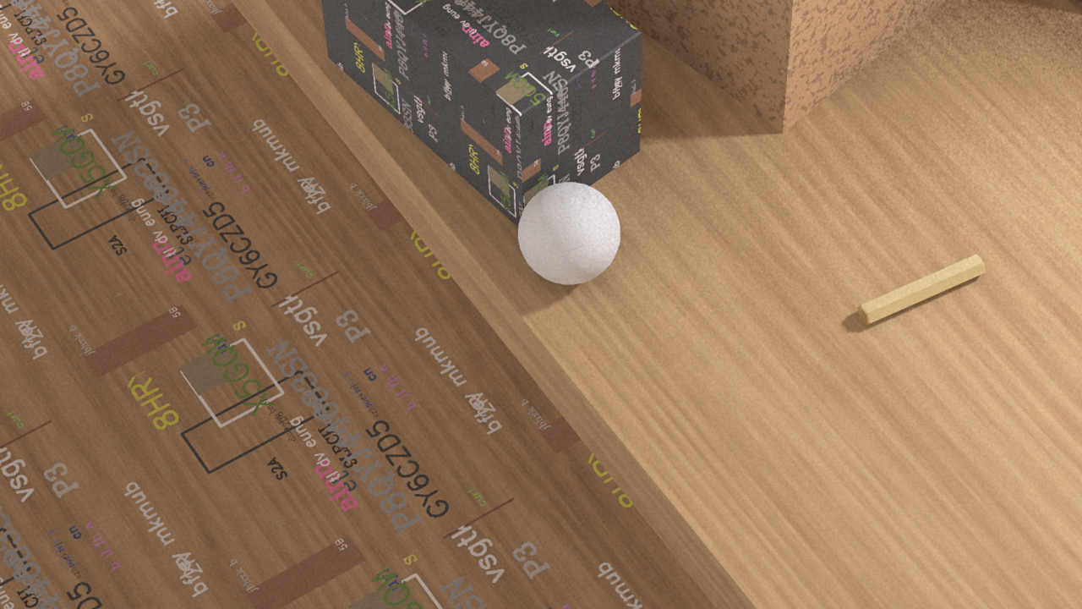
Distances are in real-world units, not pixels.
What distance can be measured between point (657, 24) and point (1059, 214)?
18.4cm

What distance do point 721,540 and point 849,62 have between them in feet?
0.755

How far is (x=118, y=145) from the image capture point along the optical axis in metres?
2.147

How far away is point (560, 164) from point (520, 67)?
49 mm

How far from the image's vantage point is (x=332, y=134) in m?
2.149

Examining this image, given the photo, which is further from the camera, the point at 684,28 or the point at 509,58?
the point at 684,28

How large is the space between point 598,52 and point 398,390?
95.1 cm

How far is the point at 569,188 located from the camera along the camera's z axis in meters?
1.084

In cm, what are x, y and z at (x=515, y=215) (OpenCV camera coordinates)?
(-1.0, -3.5, 111.6)

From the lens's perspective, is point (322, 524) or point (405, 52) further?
point (322, 524)

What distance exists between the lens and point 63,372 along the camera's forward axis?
202.2 cm

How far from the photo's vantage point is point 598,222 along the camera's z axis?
3.535 ft

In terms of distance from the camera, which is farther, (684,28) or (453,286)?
(453,286)

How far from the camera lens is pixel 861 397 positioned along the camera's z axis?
106.9 centimetres

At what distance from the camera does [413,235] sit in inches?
82.27

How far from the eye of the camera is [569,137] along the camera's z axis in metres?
1.096

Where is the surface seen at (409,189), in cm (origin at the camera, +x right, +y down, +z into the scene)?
(-5.3, -4.7, 113.6)
